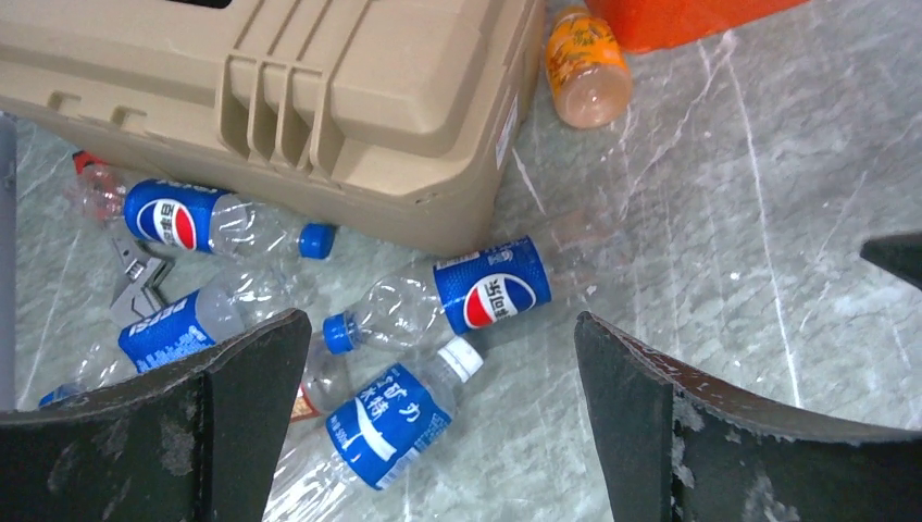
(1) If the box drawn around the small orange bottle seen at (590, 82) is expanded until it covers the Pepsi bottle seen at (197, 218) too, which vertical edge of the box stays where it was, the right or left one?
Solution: right
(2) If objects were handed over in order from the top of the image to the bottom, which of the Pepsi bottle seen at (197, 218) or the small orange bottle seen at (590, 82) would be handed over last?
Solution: the Pepsi bottle
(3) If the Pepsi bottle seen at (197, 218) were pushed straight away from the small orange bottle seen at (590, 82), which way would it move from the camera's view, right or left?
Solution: left
